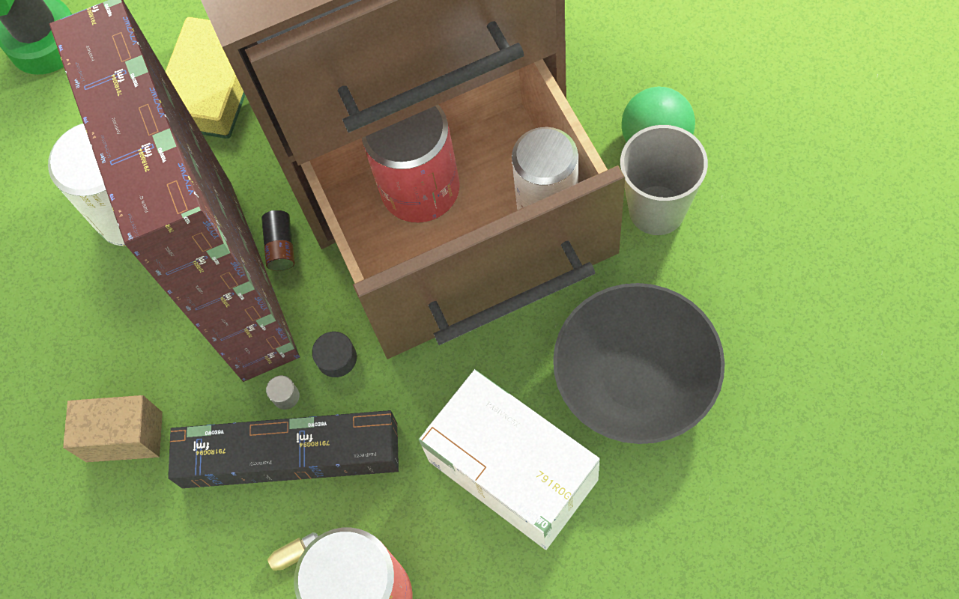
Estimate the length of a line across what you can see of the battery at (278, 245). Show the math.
True size: about 5.6 cm
Edges: (275, 210), (281, 270)
Apparent size = sqrt((281 - 275)^2 + (270 - 210)^2) = 60 px
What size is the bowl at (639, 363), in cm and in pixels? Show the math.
True size: about 14.0 cm
Edges: (554, 363), (724, 363)
Apparent size = 724 - 554 = 170 px
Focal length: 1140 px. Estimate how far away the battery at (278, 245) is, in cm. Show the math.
Distance = focal length * true size / apparent size = 1140 * 5.6 / 60 = 106.4 cm
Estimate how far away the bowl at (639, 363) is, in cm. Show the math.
Distance = focal length * true size / apparent size = 1140 * 14.0 / 170 = 93.9 cm
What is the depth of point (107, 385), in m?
1.020
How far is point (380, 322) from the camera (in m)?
0.924
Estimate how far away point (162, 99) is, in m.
0.800
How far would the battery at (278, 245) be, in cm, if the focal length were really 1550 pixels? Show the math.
Distance = focal length * true size / apparent size = 1550 * 5.6 / 60 = 144.7 cm
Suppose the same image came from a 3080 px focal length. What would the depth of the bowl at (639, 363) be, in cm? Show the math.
Distance = focal length * true size / apparent size = 3080 * 14.0 / 170 = 253.6 cm
